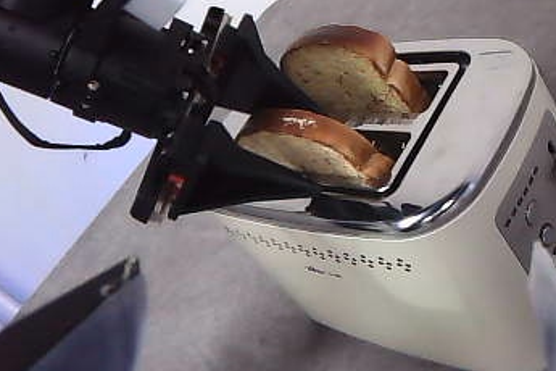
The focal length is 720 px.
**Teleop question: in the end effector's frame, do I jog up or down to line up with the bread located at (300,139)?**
down

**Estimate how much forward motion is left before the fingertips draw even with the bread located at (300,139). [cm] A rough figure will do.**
28

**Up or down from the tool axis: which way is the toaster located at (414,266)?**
down

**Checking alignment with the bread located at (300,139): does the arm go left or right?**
left

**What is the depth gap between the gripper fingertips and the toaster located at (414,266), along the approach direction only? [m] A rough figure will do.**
0.24

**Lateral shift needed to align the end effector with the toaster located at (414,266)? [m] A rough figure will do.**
right: 0.04

